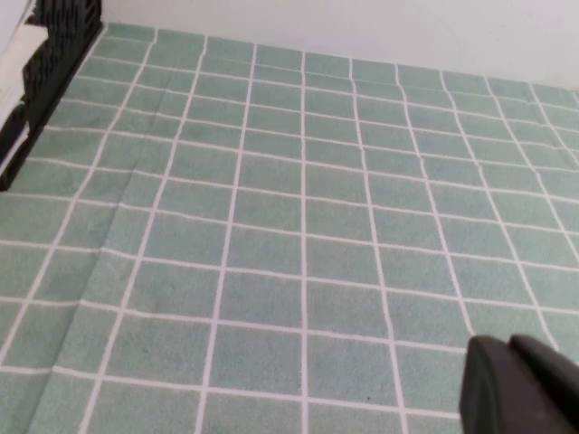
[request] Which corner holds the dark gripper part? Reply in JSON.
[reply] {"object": "dark gripper part", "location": "bottom right corner"}
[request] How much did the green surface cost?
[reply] Can't tell from the photo
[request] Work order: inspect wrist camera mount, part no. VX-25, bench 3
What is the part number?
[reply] VX-25
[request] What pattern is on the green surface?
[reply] A grid of pale lines
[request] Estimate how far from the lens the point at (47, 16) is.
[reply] around 368 mm
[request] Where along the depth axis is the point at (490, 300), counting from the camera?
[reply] around 336 mm
